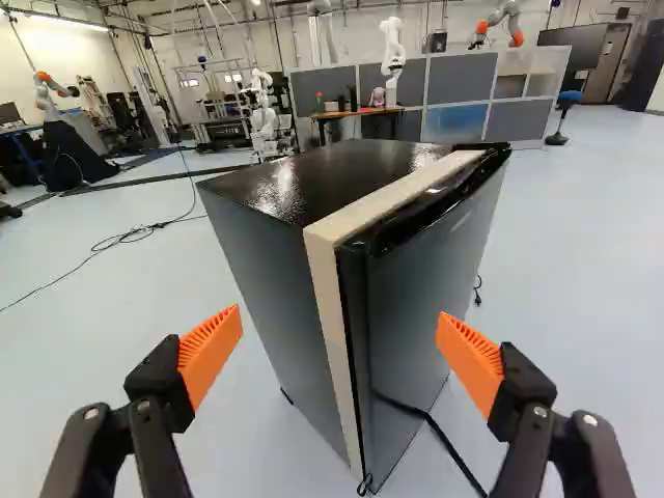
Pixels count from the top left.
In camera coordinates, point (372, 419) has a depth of 0.42 m.
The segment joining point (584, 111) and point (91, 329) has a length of 9.95 m.
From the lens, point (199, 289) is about 1.50 m away.
